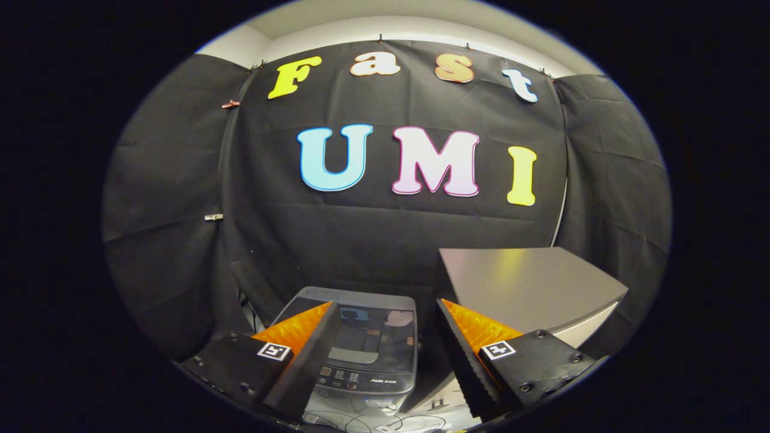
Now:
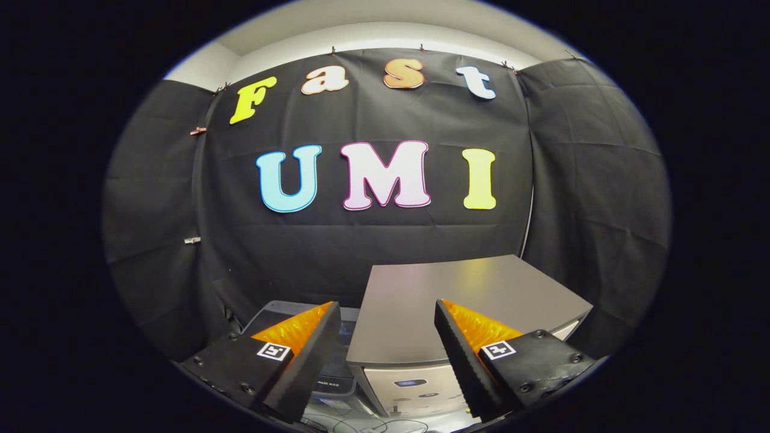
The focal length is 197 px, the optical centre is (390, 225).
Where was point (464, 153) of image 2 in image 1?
[510, 149]
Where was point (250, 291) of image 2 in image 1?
[273, 276]
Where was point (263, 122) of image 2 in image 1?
[306, 99]
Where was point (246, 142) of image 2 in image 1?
[287, 117]
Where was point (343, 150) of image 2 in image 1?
[395, 133]
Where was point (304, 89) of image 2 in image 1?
[353, 70]
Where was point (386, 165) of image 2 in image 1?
[439, 152]
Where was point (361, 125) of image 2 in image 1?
[415, 110]
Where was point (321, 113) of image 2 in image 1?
[372, 95]
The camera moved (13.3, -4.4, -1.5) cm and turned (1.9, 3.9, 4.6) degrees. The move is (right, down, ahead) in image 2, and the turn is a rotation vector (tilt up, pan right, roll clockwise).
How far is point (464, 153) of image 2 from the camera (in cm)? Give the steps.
In image 1: (510, 149)
Lens distortion: too large to triangulate
Depth ≈ 75.4 cm
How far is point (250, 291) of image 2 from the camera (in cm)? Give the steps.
In image 1: (273, 276)
Lens distortion: too large to triangulate
Depth ≈ 83.9 cm
